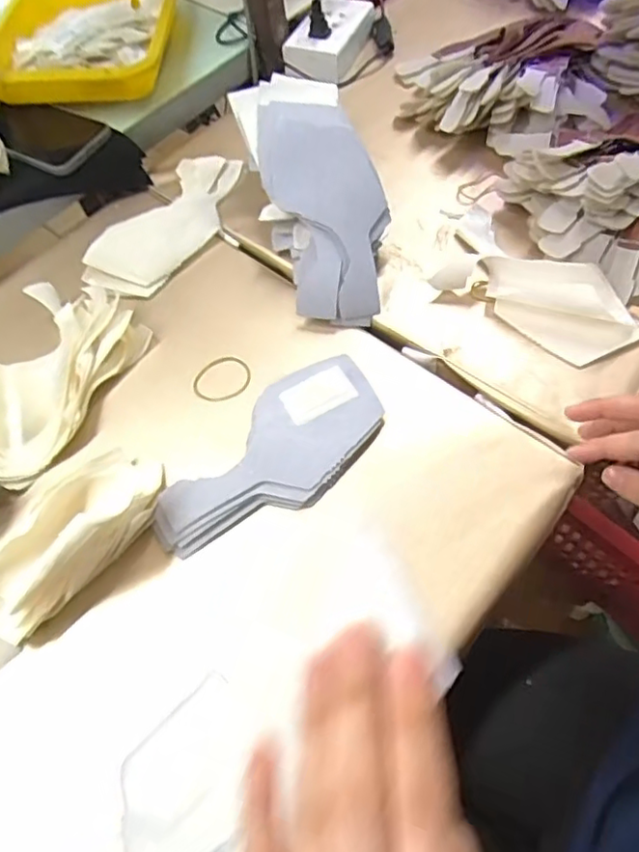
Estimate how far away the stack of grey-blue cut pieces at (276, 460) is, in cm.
48.1
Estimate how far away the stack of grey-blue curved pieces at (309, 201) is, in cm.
58.6
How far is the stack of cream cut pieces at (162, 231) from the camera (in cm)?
62.4
